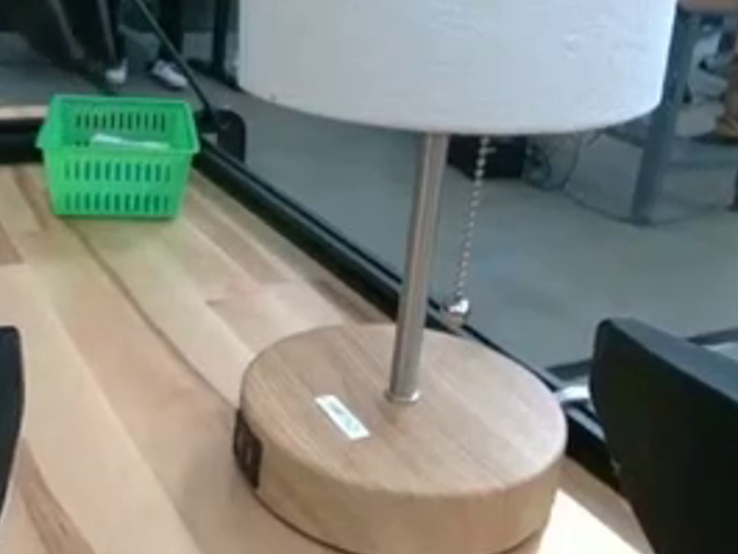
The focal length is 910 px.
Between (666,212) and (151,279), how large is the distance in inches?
129.38

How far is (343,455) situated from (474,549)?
0.06 meters

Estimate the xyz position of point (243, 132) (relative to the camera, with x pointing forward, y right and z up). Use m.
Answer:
(0.831, -0.118, 0.135)

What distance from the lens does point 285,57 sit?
0.960 ft

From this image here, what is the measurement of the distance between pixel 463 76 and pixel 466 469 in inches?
6.25

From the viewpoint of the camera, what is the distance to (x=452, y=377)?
41.9 cm

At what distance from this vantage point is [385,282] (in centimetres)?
56.8

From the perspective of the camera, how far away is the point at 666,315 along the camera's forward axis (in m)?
2.74

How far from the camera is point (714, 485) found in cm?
9.1

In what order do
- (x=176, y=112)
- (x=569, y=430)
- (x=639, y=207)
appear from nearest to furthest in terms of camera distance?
(x=569, y=430)
(x=176, y=112)
(x=639, y=207)

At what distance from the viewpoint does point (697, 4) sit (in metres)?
3.07

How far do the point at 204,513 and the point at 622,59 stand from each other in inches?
9.03

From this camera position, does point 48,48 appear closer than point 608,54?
No

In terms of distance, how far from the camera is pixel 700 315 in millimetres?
2767

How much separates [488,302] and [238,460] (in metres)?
2.33

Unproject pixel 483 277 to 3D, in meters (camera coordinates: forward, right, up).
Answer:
(2.835, 0.334, 0.004)

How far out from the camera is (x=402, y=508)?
1.129 feet

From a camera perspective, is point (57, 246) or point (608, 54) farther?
point (57, 246)

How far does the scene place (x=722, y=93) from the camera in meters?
3.70

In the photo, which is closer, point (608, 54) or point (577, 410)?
point (608, 54)

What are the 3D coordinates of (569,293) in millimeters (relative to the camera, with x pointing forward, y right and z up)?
(2800, 580, -45)

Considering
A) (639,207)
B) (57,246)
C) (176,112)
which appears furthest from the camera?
(639,207)

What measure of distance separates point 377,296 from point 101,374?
0.19m
